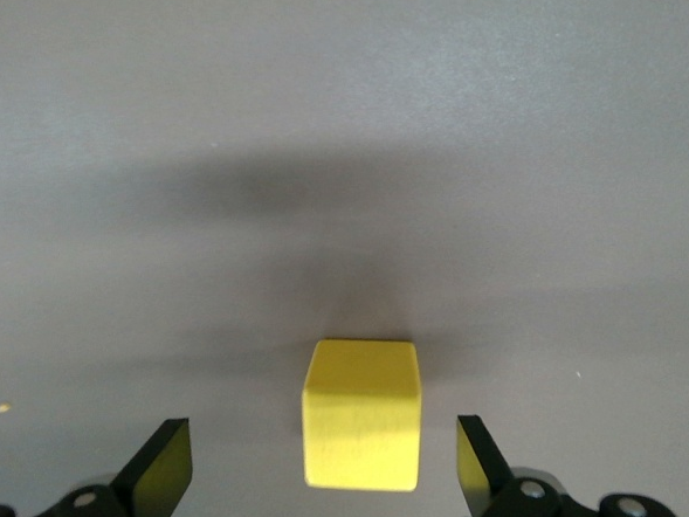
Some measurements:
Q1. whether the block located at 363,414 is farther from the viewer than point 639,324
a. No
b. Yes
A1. a. No

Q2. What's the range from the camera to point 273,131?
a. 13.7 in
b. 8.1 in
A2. b. 8.1 in

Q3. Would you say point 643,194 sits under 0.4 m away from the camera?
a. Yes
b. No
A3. a. Yes

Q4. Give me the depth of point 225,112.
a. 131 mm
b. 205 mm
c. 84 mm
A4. b. 205 mm

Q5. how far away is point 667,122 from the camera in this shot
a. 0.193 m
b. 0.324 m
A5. a. 0.193 m

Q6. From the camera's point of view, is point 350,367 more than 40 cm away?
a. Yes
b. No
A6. b. No

